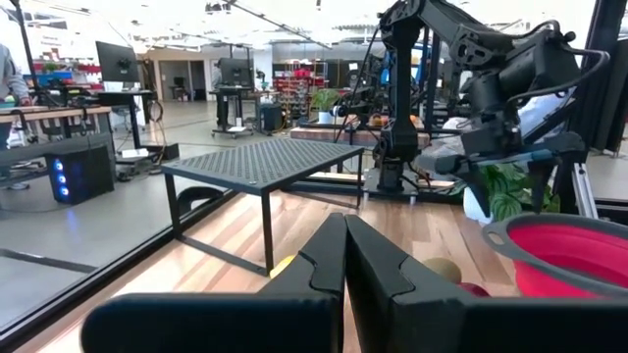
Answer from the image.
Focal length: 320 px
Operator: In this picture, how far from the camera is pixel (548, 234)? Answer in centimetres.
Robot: 44.7 cm.
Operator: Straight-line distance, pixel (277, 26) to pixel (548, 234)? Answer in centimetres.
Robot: 472.9 cm.
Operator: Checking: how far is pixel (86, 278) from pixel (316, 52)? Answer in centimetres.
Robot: 463.8 cm.
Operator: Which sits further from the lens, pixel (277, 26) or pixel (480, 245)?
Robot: Pixel (277, 26).
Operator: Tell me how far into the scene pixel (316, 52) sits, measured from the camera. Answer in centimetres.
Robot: 460.5 cm.
